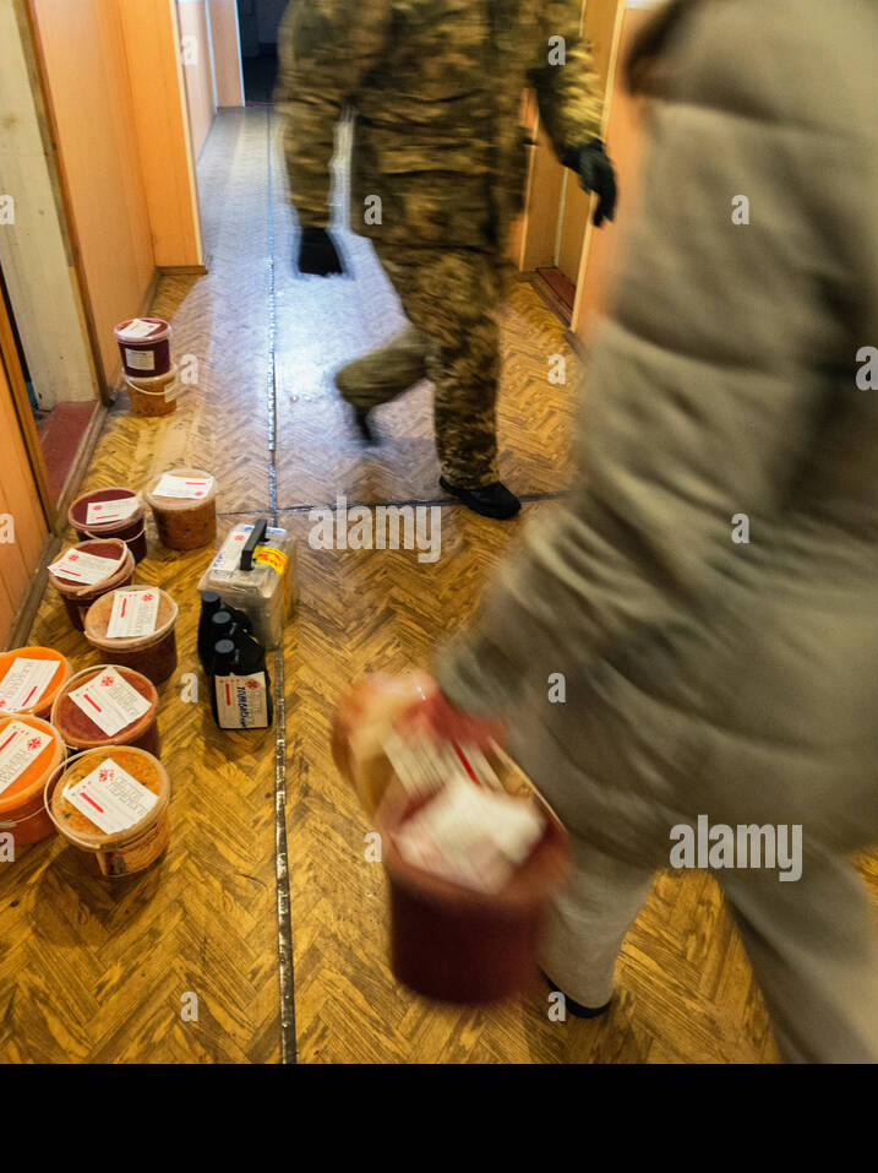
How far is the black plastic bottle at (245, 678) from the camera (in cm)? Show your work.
Opposite edges: (229, 637), (236, 731)
Actual size ≈ 22.9 cm
Size in the image = sqrt((236 - 229)^2 + (731 - 637)^2) = 94 px
Focal length ≈ 810 px
Depth = focal length * actual size / size in the image = 810 * 22.9 / 94 = 197.3 cm
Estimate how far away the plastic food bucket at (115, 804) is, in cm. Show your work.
Opposite edges: (109, 747), (109, 877)
Actual size ≈ 27.6 cm
Size in the image = 877 - 747 = 130 px
Depth = focal length * actual size / size in the image = 810 * 27.6 / 130 = 172.0 cm
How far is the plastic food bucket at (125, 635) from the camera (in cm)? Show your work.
Opposite edges: (153, 586), (153, 683)
Actual size ≈ 25.3 cm
Size in the image = 683 - 586 = 97 px
Depth = focal length * actual size / size in the image = 810 * 25.3 / 97 = 211.3 cm
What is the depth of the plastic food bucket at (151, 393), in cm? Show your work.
Opposite edges: (126, 392), (178, 392)
Actual size ≈ 20.7 cm
Size in the image = 178 - 126 = 52 px
Depth = focal length * actual size / size in the image = 810 * 20.7 / 52 = 322.4 cm
